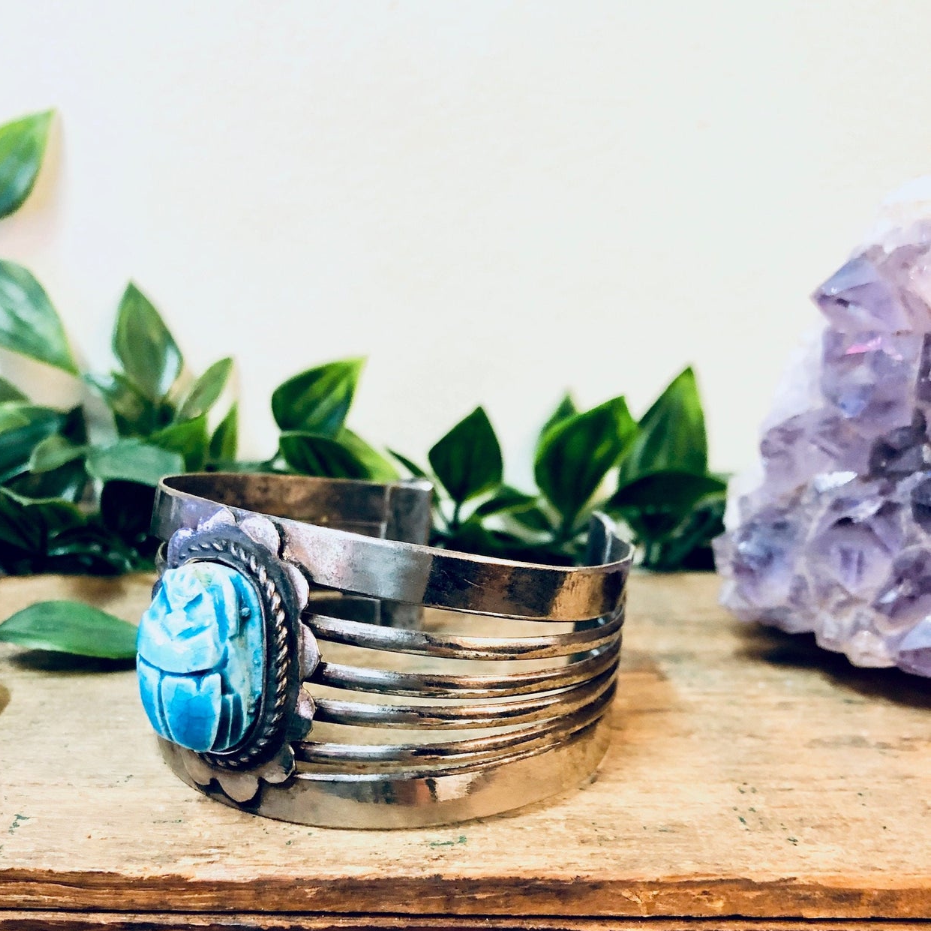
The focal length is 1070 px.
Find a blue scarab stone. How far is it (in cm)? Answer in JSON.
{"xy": [204, 657], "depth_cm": 13.3}
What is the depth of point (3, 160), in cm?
19.2
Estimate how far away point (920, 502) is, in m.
0.16
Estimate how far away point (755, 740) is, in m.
0.15
